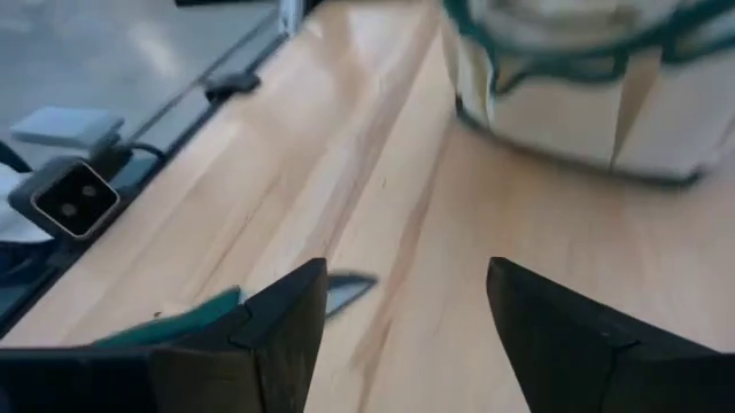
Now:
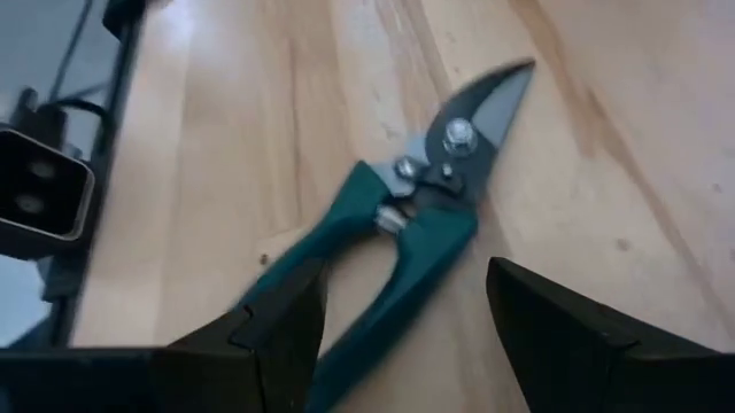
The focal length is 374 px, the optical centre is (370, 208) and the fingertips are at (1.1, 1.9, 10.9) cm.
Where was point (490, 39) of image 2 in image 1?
[372, 247]
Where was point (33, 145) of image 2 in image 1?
[92, 175]
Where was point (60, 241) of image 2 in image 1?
[73, 237]
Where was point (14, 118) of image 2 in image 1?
[95, 154]
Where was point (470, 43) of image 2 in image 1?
[362, 243]
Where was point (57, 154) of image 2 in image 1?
[104, 184]
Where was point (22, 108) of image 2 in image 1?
[107, 146]
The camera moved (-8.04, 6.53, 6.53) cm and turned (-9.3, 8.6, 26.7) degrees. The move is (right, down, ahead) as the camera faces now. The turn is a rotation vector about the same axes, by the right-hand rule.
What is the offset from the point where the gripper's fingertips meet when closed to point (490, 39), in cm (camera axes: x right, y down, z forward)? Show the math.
In image 1: (372, 247)
Lens distortion: small
With the camera's turn undone = (372, 247) rotated by (9.3, -8.6, -26.7) degrees = (321, 196)
Disparity in x = 321 - 490 = -169 px
Pixels from centre = 321 - 370 = -49 px
Depth = (focal length * move right - pixels from centre * move ahead) / disparity = (374 * (-8.04) - (-49) * 6.53) / (-169) = (-3006.96 - (-319.97)) / (-169) = -2686.99 / (-169) = 15.9 cm
Right of the camera: about 5.2 cm
Down from the camera: about -7.3 cm
Offset = (right, down, depth) - fingertips = (5.2, -7.3, 15.9) - (1.1, 1.9, 10.9) = (4.1, -9.2, 5.0) cm
Between the fingers? no
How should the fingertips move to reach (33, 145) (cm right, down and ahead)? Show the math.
In image 1: (92, 175)
Lens distortion: small
With the camera's turn undone = (92, 175) rotated by (9.3, -8.6, -26.7) degrees = (-2, 268)
Disparity in y = 268 - 145 = 123 px
Pixels from centre = 268 - 208 = 60 px
Depth = (focal length * move down - pixels from centre * move ahead) / disparity = (374 * 6.53 - 60 * 6.53) / 123 = (2442.22 - 391.8) / 123 = 2050.42 / 123 = 16.7 cm
Right of the camera: about -15.2 cm
Down from the camera: about -2.9 cm
Offset = (right, down, depth) - fingertips = (-15.2, -2.9, 16.7) - (1.1, 1.9, 10.9) = (-16.3, -4.8, 5.8) cm
Between the fingers? no
